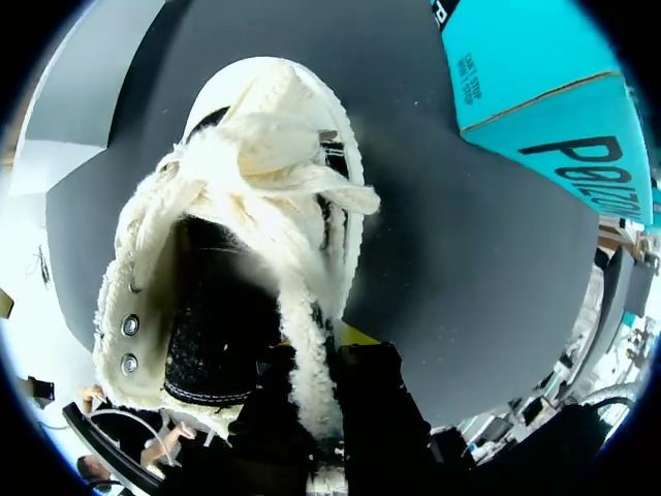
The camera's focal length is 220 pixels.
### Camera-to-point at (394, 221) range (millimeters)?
158 millimeters.

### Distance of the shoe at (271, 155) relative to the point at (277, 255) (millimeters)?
37 millimeters.

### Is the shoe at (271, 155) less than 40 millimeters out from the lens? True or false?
False.

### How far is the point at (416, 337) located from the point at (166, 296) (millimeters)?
194 millimeters.

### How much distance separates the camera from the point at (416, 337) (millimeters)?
179 millimeters.

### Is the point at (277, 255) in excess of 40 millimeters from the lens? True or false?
True.

